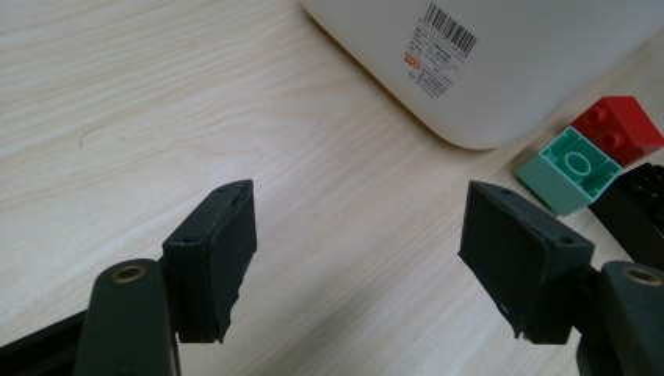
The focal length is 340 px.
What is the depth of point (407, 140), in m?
0.181
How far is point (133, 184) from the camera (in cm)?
14.7
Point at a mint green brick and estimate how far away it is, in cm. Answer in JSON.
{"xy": [570, 171], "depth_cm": 16.1}
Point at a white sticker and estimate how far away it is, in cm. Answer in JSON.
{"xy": [443, 41], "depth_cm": 13.7}
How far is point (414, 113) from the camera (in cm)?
17.7
